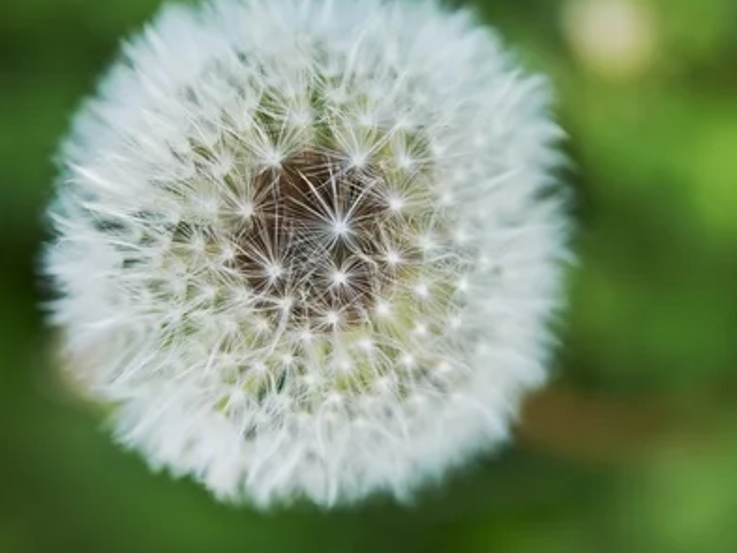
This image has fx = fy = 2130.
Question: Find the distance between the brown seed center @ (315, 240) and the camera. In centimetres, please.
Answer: 17.0

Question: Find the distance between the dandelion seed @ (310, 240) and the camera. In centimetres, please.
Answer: 17.0

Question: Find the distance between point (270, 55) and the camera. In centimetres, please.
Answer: 17.7

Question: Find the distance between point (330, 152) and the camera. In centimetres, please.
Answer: 17.3

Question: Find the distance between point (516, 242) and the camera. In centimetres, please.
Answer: 18.0

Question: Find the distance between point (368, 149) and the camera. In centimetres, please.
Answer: 17.3

